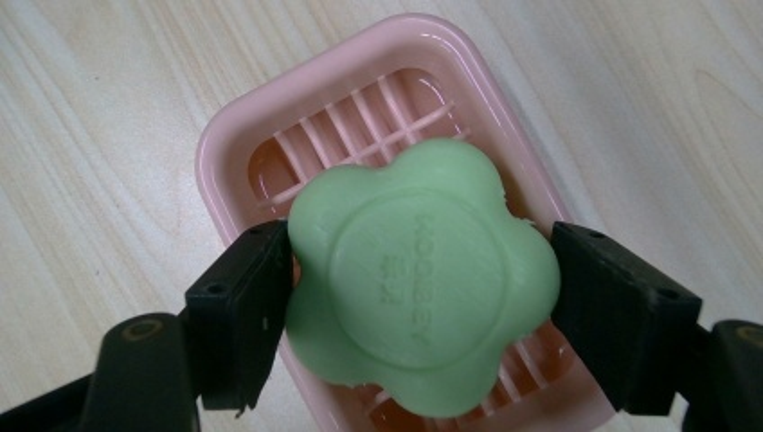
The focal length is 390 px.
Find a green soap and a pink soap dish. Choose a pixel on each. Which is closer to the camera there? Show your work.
Green soap: pixel (427, 287), depth ≈ 7.0 cm
Pink soap dish: pixel (398, 89), depth ≈ 11.4 cm
Depths: 7.0 < 11.4
Closer: green soap
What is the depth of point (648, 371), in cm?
6.6
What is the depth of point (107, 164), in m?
0.140
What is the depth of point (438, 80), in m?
0.109
